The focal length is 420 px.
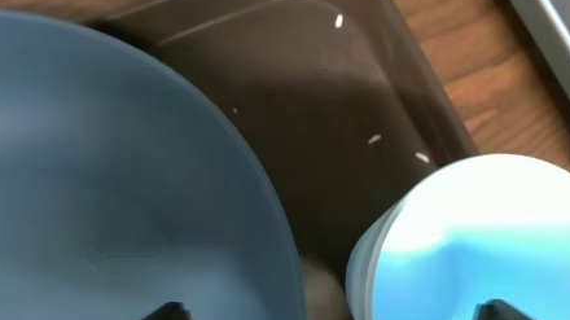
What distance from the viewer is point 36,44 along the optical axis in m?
0.16

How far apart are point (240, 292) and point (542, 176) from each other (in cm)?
11.1

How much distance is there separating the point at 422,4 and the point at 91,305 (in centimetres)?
20.5

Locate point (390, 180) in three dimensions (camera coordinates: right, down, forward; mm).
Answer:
(49, 10, 190)

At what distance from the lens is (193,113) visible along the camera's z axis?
14.8 centimetres

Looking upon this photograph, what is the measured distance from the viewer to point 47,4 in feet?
0.66

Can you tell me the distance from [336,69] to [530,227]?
0.371 feet

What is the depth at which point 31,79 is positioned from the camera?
17.0cm

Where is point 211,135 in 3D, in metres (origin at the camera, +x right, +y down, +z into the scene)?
(-0.024, -0.008, 0.148)

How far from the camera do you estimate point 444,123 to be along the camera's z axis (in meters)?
0.19

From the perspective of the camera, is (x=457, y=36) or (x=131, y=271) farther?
(x=457, y=36)

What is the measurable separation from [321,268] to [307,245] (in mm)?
12

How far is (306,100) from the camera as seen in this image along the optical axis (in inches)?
7.71

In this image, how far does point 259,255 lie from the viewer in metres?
0.15

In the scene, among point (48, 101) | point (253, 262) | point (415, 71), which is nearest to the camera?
point (253, 262)

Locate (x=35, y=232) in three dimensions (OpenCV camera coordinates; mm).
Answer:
(-100, 29, 179)

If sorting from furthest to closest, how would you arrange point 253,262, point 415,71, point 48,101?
1. point 415,71
2. point 48,101
3. point 253,262

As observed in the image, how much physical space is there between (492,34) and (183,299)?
0.642ft

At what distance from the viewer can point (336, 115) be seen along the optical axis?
0.20 metres

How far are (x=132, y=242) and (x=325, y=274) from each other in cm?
8.1

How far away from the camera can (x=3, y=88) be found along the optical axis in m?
0.17

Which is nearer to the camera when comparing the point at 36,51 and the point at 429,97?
the point at 36,51

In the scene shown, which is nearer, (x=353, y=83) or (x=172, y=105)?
(x=172, y=105)
